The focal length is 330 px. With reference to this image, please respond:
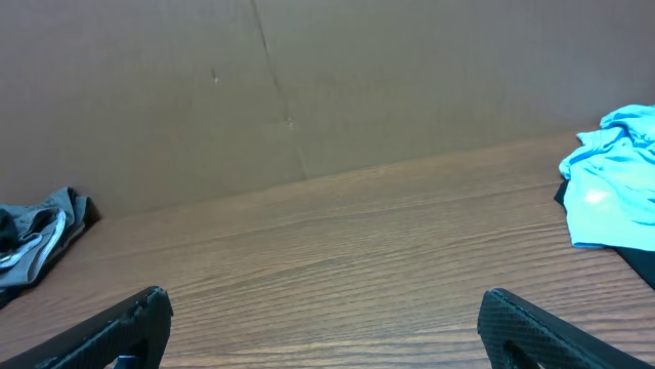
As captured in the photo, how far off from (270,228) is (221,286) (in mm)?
128

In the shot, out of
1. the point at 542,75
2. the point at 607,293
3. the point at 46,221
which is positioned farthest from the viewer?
the point at 46,221

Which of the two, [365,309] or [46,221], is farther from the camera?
[46,221]

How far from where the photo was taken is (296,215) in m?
0.536

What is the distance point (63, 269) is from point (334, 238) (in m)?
0.476

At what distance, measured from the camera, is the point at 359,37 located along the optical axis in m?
0.530

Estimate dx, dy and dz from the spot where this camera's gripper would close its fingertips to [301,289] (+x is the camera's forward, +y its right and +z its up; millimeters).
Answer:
(285, -26, -87)

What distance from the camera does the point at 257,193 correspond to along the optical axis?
655mm

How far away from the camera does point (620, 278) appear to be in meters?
0.295

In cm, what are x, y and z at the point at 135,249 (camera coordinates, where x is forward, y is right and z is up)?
(56.4, -32.3, -11.4)

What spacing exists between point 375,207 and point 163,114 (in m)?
0.416

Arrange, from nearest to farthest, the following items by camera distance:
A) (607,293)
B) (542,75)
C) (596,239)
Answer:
(607,293) < (596,239) < (542,75)

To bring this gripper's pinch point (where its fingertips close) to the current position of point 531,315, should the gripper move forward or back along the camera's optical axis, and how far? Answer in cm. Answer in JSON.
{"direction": "back", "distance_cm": 2.1}

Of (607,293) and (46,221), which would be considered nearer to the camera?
(607,293)

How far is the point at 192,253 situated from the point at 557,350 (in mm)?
512

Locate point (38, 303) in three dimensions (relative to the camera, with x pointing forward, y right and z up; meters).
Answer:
(0.485, -0.422, -0.178)

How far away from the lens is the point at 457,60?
53.7 centimetres

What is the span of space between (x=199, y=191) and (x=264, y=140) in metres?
0.180

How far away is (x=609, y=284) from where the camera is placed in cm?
29.1

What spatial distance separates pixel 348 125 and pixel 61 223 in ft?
1.870

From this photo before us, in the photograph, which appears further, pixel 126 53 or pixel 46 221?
pixel 46 221

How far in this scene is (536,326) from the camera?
0.071m

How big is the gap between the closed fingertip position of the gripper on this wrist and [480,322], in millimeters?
46

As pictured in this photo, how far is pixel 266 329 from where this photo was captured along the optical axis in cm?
33.9

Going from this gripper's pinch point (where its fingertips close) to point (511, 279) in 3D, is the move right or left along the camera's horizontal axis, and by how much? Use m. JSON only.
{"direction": "right", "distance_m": 0.183}

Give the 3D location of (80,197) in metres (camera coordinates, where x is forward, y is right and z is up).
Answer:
(0.688, -0.511, -0.030)

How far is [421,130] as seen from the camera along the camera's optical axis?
0.592 meters
